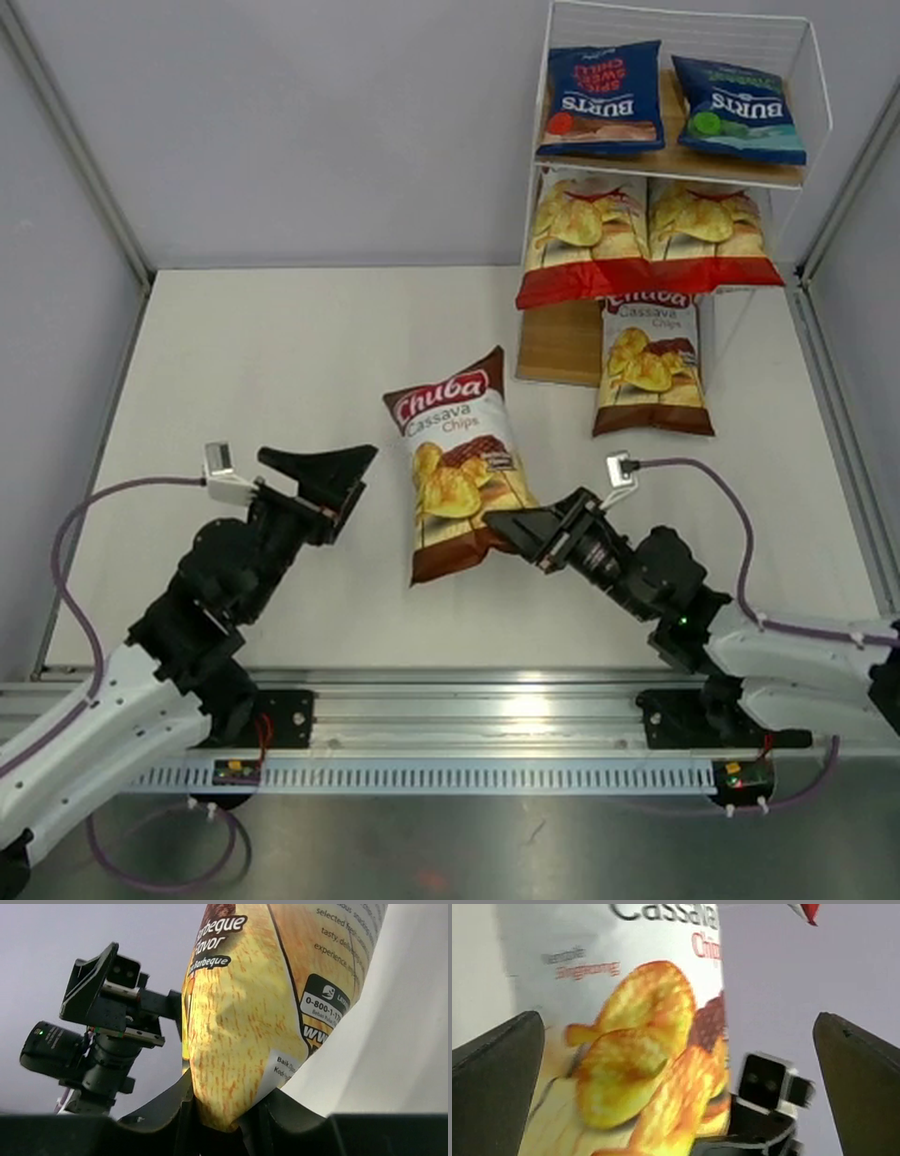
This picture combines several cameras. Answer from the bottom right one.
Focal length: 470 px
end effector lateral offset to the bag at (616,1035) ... Left: 2.9 centimetres.
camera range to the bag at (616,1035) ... 20.1 centimetres.
